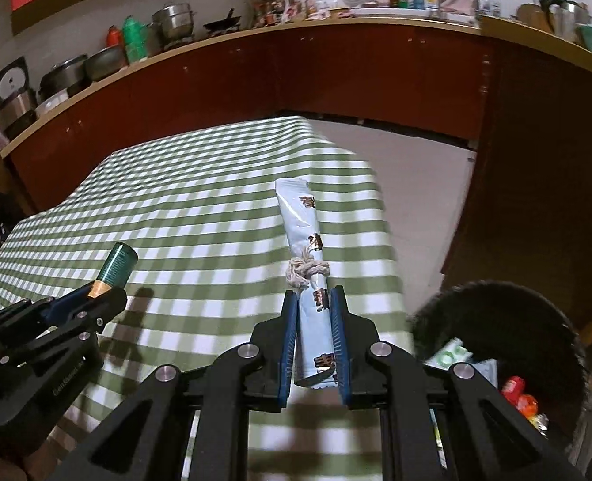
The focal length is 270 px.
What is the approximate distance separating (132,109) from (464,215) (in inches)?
57.12

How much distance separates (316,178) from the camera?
0.267 m

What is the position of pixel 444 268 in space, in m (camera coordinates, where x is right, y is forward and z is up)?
(0.434, 0.712, -0.085)

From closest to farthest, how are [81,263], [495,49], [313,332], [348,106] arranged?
[313,332]
[81,263]
[495,49]
[348,106]

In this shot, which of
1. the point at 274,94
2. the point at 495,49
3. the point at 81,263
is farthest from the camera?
the point at 274,94

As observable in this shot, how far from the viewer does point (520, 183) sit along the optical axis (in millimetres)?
400

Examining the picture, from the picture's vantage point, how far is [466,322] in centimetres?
22.9

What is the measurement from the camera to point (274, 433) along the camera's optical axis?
11.7 cm

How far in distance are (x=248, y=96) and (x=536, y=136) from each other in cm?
169.9

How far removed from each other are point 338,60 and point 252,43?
0.597m

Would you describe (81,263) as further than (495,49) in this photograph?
No

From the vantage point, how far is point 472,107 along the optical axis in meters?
1.164

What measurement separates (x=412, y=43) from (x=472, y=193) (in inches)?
46.18

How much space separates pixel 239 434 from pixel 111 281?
16.6cm

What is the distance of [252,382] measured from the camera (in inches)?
2.70

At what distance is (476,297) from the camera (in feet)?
0.713

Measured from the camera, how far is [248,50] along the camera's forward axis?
146.3 cm

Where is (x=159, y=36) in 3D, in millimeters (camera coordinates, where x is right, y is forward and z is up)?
(-901, 1200, 1276)

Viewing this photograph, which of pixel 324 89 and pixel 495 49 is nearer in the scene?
pixel 495 49

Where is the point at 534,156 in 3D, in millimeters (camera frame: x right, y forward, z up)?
(448, 346, 157)

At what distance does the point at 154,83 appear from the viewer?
3.598 feet

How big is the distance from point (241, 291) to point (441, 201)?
1.150 m

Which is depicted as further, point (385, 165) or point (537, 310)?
point (385, 165)
